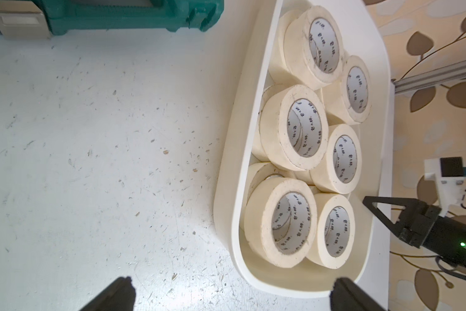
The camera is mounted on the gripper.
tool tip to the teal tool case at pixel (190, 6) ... 265 millimetres
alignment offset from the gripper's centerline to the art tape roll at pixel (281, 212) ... right 68 millimetres and down 94 millimetres
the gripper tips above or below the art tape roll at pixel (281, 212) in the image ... below
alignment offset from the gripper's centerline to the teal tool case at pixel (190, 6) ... left 48 millimetres and up 137 millimetres
